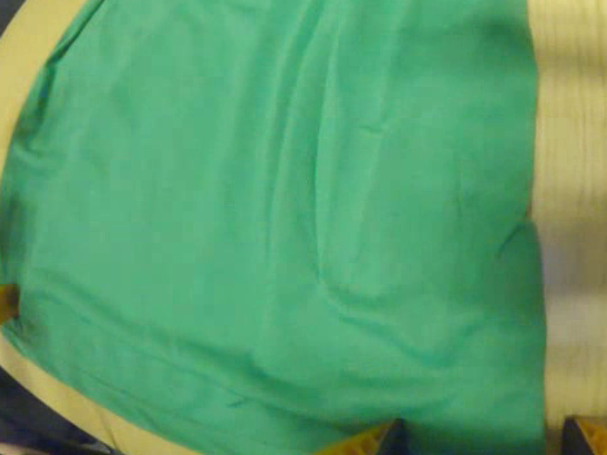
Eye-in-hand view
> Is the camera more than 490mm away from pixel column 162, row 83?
no
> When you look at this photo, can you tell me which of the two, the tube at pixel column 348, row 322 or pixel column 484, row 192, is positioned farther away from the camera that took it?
no tube visible
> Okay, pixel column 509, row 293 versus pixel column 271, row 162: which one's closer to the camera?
pixel column 509, row 293
